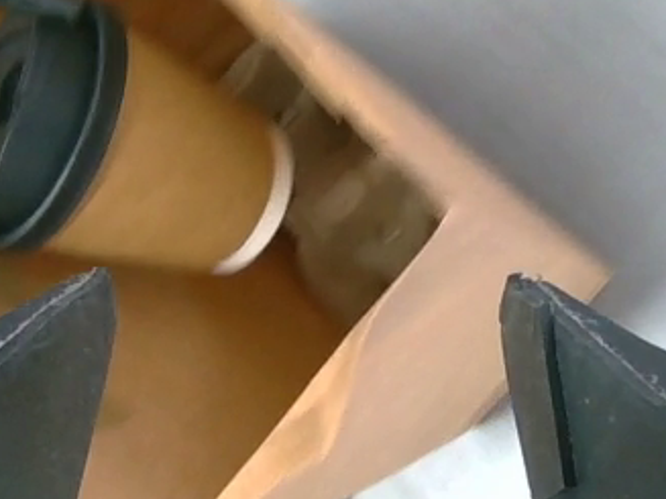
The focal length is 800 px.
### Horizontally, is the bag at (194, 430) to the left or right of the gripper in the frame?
left

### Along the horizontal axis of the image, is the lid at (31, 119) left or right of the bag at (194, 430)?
left

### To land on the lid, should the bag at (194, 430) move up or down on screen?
up

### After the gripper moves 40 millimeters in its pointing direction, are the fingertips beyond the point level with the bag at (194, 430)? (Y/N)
Y

